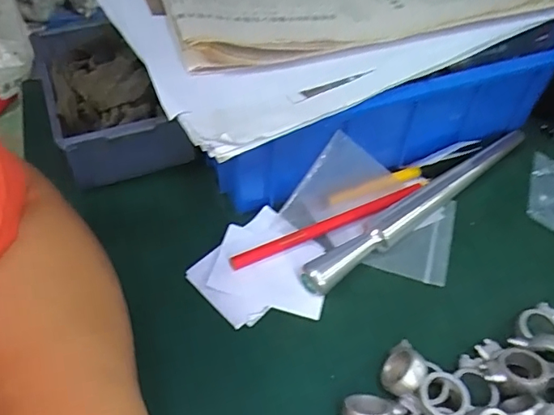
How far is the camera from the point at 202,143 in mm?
276

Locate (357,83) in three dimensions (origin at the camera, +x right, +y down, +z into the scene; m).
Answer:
(0.051, -0.079, 0.319)

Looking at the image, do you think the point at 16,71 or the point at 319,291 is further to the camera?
the point at 16,71

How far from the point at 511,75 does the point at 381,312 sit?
0.641 feet

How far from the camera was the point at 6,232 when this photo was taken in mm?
233

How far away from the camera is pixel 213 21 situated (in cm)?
32.4

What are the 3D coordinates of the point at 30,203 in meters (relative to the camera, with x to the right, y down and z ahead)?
(-0.125, -0.002, 0.254)

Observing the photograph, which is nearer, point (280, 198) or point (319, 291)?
point (319, 291)

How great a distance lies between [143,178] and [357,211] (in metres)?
0.17

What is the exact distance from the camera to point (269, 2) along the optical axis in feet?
1.13

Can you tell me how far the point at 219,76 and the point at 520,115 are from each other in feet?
0.86

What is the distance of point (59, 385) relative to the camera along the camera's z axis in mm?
205

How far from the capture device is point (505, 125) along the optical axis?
16.34 inches

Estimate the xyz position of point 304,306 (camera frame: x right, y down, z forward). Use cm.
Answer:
(1.7, 6.3, 31.7)

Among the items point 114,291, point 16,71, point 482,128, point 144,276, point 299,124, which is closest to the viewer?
point 114,291

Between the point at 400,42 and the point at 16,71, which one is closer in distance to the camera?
the point at 400,42

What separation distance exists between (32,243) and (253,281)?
0.447 ft

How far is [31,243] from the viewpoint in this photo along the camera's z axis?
0.783 feet

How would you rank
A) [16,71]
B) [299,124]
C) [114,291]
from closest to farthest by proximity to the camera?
[114,291], [299,124], [16,71]

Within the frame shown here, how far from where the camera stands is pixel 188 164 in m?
0.39

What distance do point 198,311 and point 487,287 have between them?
19.0 centimetres

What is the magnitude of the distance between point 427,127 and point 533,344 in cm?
16.4

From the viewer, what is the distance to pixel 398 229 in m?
0.34
